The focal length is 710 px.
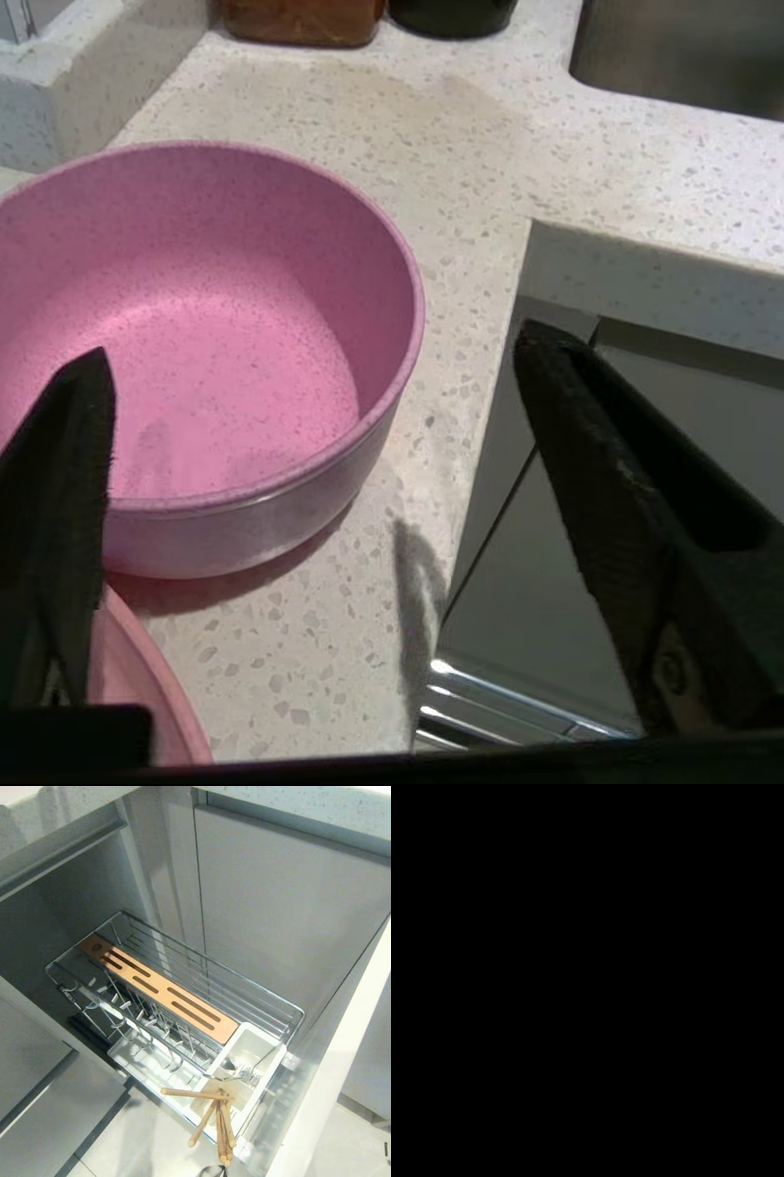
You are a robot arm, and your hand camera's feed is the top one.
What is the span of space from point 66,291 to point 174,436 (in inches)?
2.30

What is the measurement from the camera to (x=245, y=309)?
227 millimetres

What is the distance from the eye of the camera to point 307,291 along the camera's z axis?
0.22 meters

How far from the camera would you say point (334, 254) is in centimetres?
20.8

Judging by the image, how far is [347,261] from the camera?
205 mm

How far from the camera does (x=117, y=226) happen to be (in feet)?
0.69

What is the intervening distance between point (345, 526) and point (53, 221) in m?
0.12

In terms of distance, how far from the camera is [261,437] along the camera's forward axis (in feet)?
0.67

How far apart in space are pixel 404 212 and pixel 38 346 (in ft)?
0.48

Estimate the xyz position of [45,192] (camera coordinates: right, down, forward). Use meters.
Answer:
(-0.099, -0.057, 0.190)

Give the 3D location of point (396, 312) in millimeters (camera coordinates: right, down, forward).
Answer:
(0, -21, 185)

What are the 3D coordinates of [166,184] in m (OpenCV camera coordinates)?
(-0.069, -0.063, 0.208)

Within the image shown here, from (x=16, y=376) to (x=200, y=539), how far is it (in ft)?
0.30

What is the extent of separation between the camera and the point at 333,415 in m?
0.21

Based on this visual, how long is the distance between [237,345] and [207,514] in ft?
0.30

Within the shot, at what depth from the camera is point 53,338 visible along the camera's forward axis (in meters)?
0.21

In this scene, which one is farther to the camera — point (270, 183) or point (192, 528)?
point (270, 183)

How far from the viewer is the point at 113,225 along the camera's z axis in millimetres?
209

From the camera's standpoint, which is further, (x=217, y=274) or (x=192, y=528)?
(x=217, y=274)

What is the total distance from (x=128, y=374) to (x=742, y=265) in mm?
214
